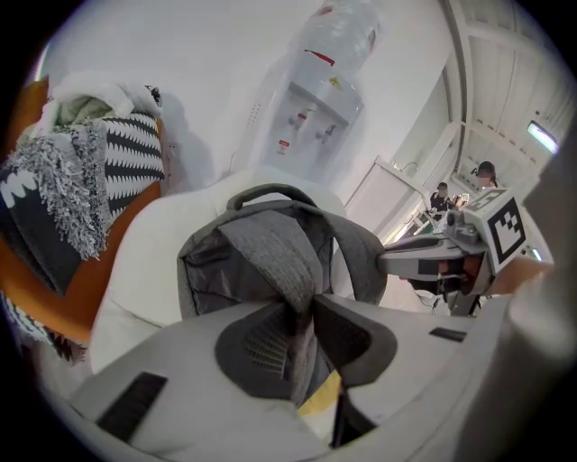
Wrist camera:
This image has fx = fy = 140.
The depth of the spot at pixel (236, 185) is 27 centimeters.
The spot at pixel (226, 110) has a depth from the camera of 42 centimeters.
The spot at pixel (349, 166) is at a depth of 90 centimeters.
The camera sees the spot at pixel (294, 284) at a depth of 10 centimeters.
Between the spot at pixel (370, 262) and the spot at pixel (197, 169), the one closer to the camera is the spot at pixel (370, 262).
The spot at pixel (199, 156) is at a depth of 49 centimeters.
